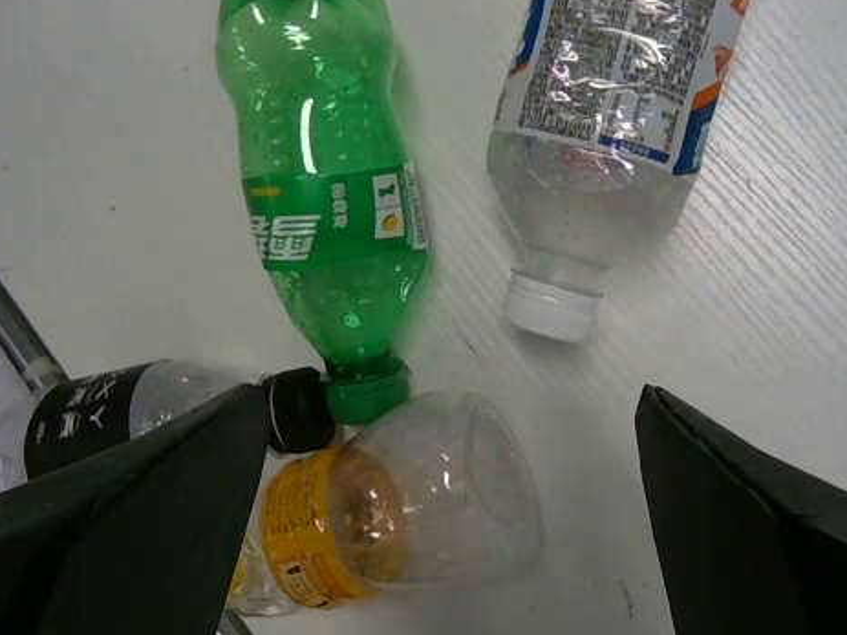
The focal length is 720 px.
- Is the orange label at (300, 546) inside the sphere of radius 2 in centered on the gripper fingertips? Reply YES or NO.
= NO
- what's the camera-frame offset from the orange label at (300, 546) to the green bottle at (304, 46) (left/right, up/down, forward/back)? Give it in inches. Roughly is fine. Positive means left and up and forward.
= 0, 6, 0
